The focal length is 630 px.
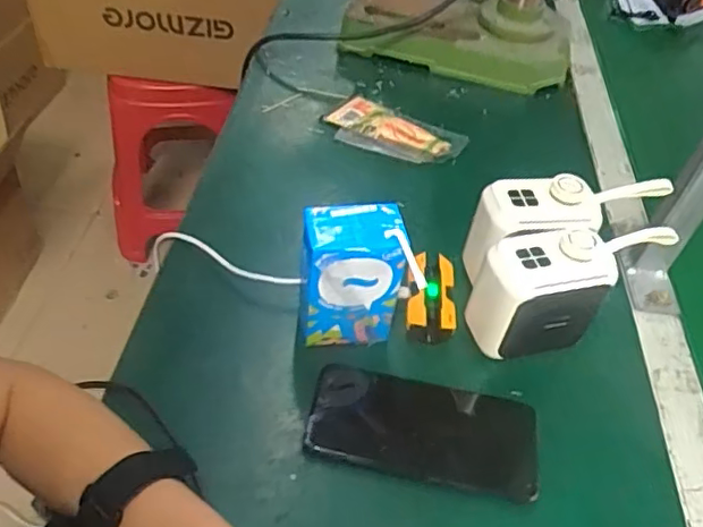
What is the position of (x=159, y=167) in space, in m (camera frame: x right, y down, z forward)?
(-0.581, -0.291, 1.918)

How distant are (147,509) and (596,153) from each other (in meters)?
0.603

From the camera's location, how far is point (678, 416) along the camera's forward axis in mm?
471

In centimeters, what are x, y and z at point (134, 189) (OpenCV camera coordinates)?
(-52.4, -17.8, 152.9)

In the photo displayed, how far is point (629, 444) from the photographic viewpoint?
44.3 cm

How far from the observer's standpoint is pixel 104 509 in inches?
12.60

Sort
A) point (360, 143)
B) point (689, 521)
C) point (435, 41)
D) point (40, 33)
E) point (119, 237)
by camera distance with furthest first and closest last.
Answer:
point (119, 237) → point (40, 33) → point (435, 41) → point (360, 143) → point (689, 521)

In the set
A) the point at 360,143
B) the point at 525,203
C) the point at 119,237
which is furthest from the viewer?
the point at 119,237

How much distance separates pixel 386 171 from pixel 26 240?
1174 millimetres

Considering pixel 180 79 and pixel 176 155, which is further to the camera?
pixel 176 155

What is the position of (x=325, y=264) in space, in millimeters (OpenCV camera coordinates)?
(-17, 1, 416)

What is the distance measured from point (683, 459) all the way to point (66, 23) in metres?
1.327

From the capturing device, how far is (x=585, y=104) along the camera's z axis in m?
0.782

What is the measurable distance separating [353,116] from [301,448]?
1.336 feet

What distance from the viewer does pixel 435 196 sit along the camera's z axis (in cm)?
63.2

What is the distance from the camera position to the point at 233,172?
0.642 m

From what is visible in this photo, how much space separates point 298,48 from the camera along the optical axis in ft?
2.569

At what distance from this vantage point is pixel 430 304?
1.656ft

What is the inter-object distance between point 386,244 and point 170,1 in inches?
39.31

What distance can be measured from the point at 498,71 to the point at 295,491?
59.6 centimetres

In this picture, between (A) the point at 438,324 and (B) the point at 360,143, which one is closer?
(A) the point at 438,324

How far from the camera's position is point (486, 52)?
80.1 cm

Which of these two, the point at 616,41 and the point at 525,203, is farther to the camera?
the point at 616,41
